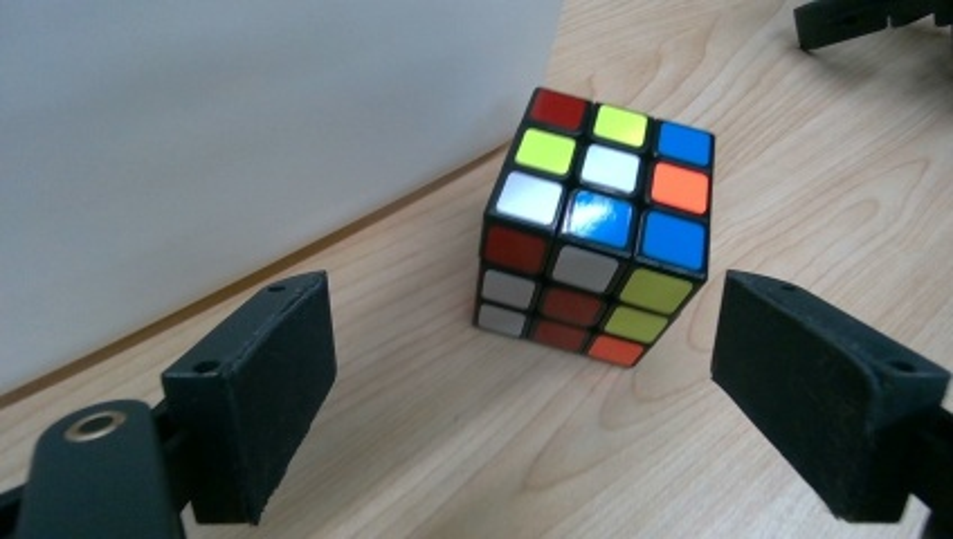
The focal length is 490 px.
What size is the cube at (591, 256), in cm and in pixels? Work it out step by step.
Real size: about 7.6 cm
Opposite edges: (567, 349), (631, 110)
Size in the image = sqrt((631 - 567)^2 + (349 - 110)^2) = 247 px
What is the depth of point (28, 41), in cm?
7.6
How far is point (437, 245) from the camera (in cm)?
18.3
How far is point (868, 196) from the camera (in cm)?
21.5
